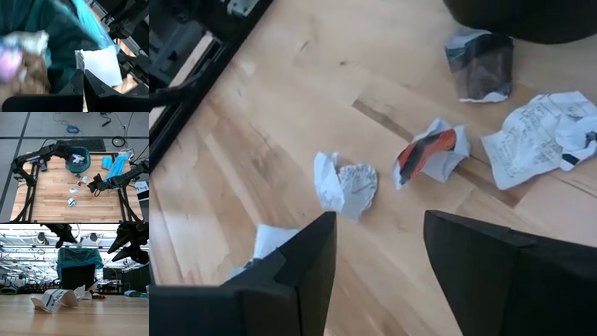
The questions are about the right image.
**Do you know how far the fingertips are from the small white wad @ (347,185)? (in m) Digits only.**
0.158

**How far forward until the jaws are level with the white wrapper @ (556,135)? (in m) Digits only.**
0.104

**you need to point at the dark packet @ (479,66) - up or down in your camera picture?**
up

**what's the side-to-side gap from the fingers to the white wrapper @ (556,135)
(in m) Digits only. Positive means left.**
-0.128

